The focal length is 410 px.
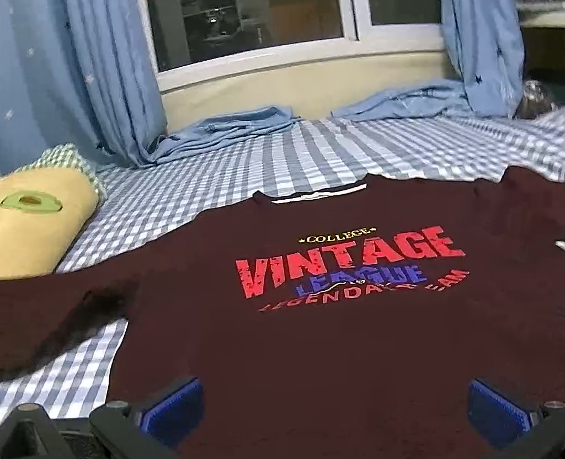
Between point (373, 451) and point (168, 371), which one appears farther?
point (168, 371)

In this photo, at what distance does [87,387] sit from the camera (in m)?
0.379

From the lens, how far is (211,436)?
0.285 meters

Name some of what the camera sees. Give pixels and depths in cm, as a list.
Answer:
- tan pillow [17, 225]: 65.0 cm
- maroon sweatshirt [331, 341]: 35.7 cm

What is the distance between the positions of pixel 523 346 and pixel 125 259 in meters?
0.556

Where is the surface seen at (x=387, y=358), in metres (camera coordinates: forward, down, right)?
(0.325, 0.108, 0.087)

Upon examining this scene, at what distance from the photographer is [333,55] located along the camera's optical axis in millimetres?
1496

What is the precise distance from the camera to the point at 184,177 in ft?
3.662

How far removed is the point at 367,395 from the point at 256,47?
60.63 inches

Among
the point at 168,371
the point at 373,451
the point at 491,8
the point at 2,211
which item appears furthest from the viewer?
the point at 491,8

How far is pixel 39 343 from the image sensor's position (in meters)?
0.427

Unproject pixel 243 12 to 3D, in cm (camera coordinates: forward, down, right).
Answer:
(150.2, -88.3, -18.1)

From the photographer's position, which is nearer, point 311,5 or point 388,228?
point 388,228

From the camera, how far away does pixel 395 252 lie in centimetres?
51.0

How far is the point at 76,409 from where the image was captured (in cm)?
35.0

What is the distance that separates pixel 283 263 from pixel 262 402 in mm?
255

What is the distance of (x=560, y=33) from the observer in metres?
1.199

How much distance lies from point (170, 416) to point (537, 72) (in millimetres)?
1697
